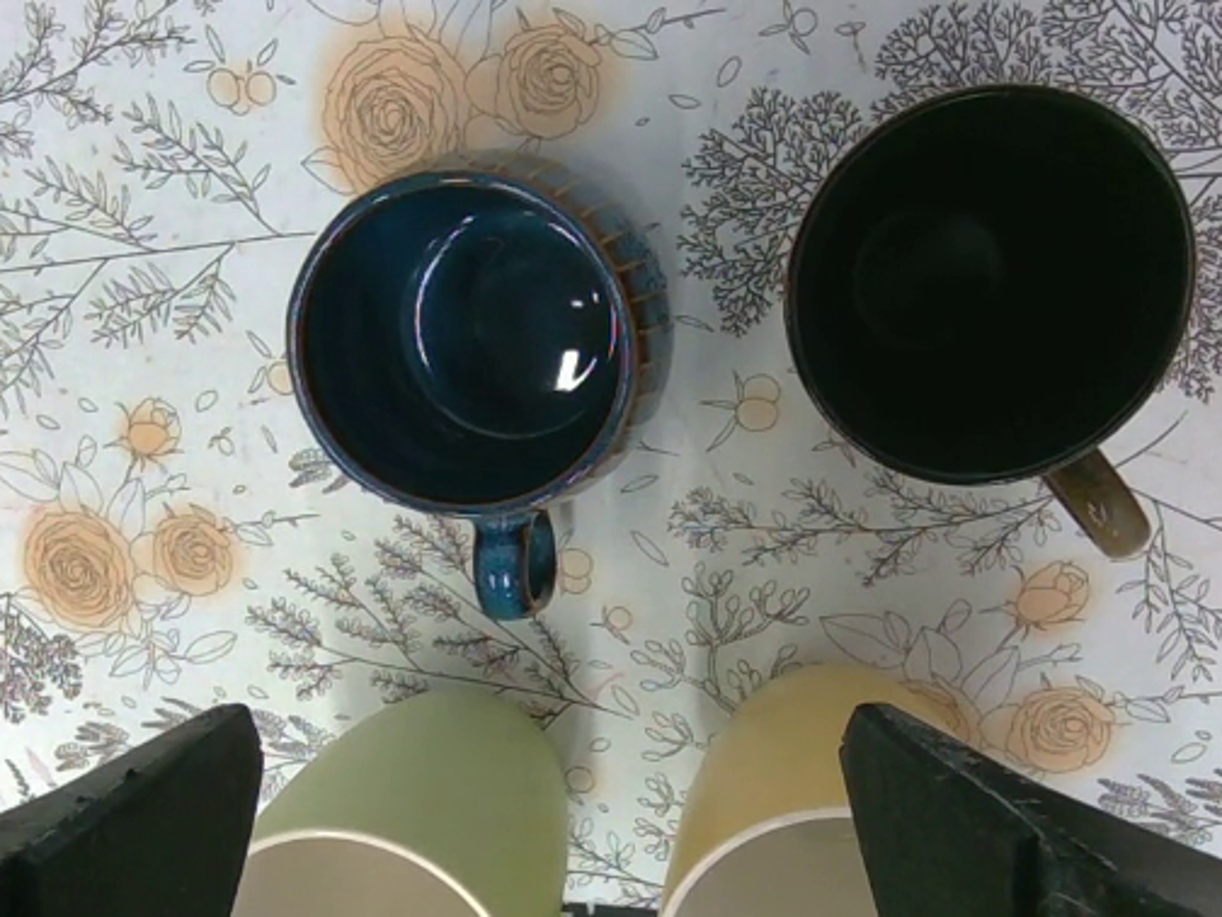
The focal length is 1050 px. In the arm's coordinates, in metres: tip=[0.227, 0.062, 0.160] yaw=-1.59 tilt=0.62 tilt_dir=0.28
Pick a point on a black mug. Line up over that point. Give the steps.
Black mug: at (992, 265)
Where the gripper would land: (669, 507)
Gap right in the image ~ 0.078 m
Gap up in the image ~ 0.065 m
Image right, in the arm's axes = (cos(yaw), sin(yaw)) = (cos(-1.59), sin(-1.59)) = (-0.019, -1.000)
Image up, in the arm's axes = (-sin(yaw), cos(yaw)) = (1.000, -0.019)
Move = gap right * image right + gap up * image up = 0.078 * (-0.019, -1.000) + 0.065 * (1.000, -0.019) = (0.064, -0.079) m
Goal = tip + move = (0.227, 0.062) + (0.064, -0.079) = (0.291, -0.017) m
Length of the move = sqrt(0.064**2 + (-0.079)**2) = 0.102 m
Lined up already (within 0.02 m)? 0.102 >= 0.02, so no
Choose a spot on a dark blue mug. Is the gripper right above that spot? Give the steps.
Dark blue mug: at (478, 304)
Where the gripper would land: (669, 507)
Gap right in the image ~ -0.051 m
Gap up in the image ~ 0.055 m
Image right, in the arm's axes = (cos(yaw), sin(yaw)) = (cos(-1.59), sin(-1.59)) = (-0.019, -1.000)
Image up, in the arm's axes = (-sin(yaw), cos(yaw)) = (1.000, -0.019)
Move = gap right * image right + gap up * image up = -0.051 * (-0.019, -1.000) + 0.055 * (1.000, -0.019) = (0.056, 0.050) m
Goal = tip + move = (0.227, 0.062) + (0.056, 0.050) = (0.283, 0.112) m
Length of the move = sqrt(0.056**2 + 0.050**2) = 0.075 m
Lined up (within 0.02 m)? 0.075 >= 0.02, so no
